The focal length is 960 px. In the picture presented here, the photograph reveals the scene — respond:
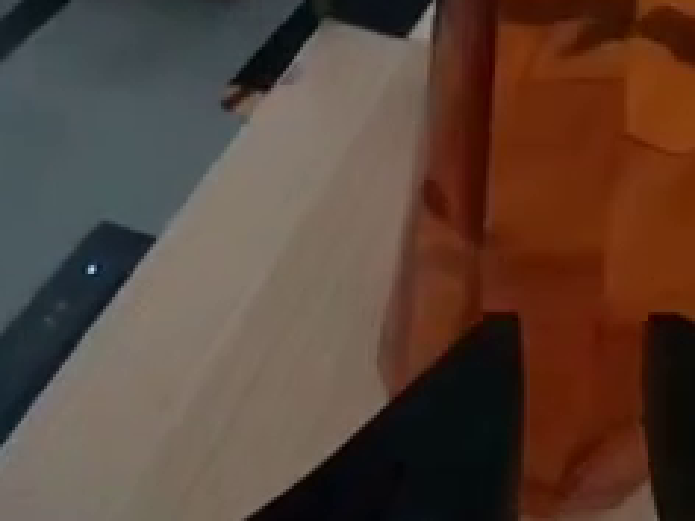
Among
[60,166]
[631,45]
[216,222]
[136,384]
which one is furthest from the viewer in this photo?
[60,166]

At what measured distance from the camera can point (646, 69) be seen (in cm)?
10.9

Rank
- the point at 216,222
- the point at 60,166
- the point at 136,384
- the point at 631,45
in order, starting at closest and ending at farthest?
the point at 631,45
the point at 136,384
the point at 216,222
the point at 60,166

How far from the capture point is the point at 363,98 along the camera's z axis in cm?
24.9

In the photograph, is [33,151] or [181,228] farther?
[33,151]

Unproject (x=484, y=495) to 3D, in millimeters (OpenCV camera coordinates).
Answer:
(10, 17, 68)

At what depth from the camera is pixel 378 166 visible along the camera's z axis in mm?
236

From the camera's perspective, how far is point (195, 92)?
1.653 meters

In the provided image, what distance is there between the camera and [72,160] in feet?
5.207

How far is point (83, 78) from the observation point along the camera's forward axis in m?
1.686

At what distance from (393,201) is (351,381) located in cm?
4.8

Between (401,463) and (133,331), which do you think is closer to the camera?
(401,463)

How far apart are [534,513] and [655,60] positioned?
0.336 ft

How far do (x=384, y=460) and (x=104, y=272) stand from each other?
784 mm

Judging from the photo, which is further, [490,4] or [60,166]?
[60,166]

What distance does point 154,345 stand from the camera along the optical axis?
0.211 metres

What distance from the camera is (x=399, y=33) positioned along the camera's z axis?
10.17 inches

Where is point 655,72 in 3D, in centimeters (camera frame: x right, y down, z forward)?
(3.7, -2.3, 10.9)

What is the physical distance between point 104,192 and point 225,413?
1.394 meters

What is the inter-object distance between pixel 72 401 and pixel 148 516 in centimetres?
3.1

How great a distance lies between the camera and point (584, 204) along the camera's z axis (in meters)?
0.124

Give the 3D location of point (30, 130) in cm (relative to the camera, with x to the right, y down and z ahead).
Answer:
(-49.8, -21.1, 162.3)

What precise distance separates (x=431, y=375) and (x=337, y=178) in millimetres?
149
